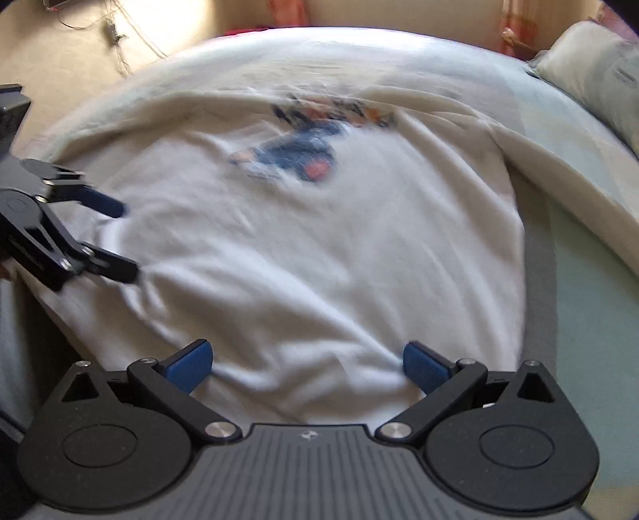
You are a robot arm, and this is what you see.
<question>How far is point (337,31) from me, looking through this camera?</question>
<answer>Its depth is about 956 mm.</answer>
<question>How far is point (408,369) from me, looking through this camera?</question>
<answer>Its depth is about 135 mm.</answer>
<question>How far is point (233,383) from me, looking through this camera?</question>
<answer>Its depth is about 146 mm.</answer>
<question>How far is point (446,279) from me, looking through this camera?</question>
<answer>Its depth is about 171 mm.</answer>
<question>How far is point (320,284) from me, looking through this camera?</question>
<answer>Its depth is about 179 mm.</answer>
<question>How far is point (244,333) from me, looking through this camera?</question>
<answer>Its depth is about 161 mm.</answer>
